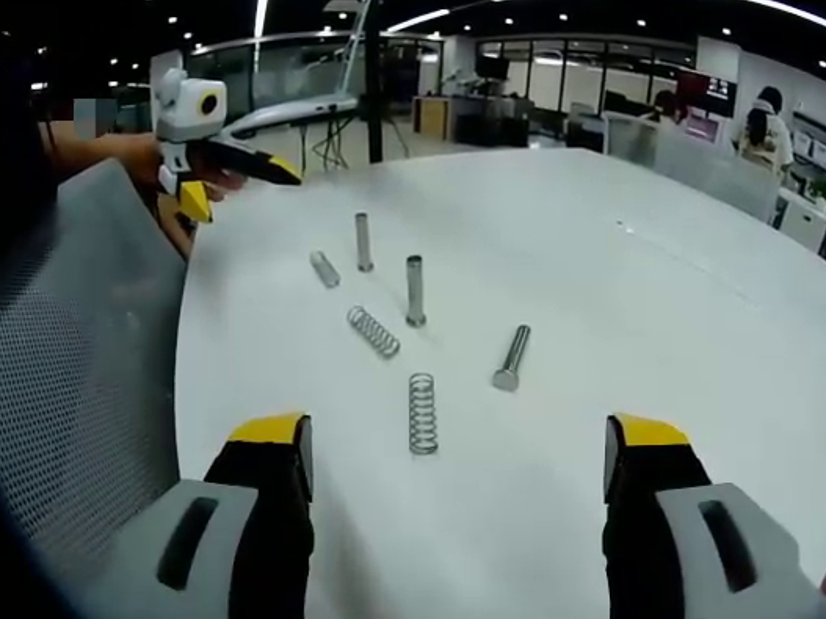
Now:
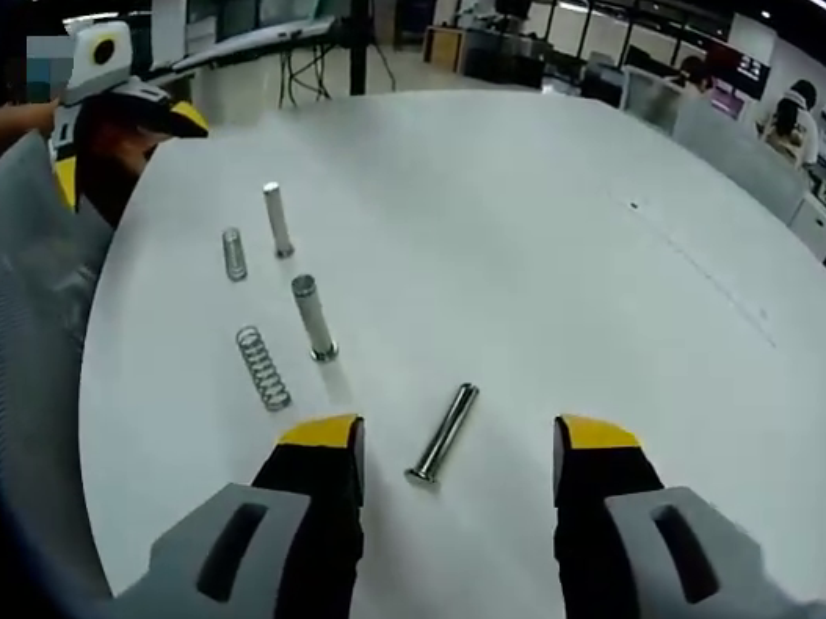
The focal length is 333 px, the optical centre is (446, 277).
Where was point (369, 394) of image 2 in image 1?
[456, 341]
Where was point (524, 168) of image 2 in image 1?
[529, 207]
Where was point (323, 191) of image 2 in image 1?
[381, 231]
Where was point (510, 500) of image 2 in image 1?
[569, 393]
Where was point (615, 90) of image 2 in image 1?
[597, 137]
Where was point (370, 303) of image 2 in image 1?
[442, 292]
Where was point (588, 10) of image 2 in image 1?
[562, 61]
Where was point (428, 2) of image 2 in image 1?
[413, 72]
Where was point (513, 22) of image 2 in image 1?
[494, 84]
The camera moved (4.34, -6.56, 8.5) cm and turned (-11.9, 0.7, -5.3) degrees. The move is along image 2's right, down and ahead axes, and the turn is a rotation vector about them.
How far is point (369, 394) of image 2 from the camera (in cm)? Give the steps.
Same point in image 1: (456, 341)
Lens distortion: small
Without the rotation = (456, 341) rotated by (11.9, -0.7, 5.3) degrees = (449, 272)
Disparity in y = 272 − 394 = -122 px
Pixels from centre = 272 − 277 = -5 px
Depth = (focal length × move down − pixels from centre × move ahead) ÷ disparity = (333 × (-6.56) − (-5) × 8.5) ÷ (-122) = (-2184.48 − (-42.5)) ÷ (-122) = -2141.98 ÷ (-122) = 17.6 cm
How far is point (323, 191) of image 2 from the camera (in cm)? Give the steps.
Same point in image 1: (381, 231)
Lens distortion: too large to triangulate
Depth ≈ 30.5 cm
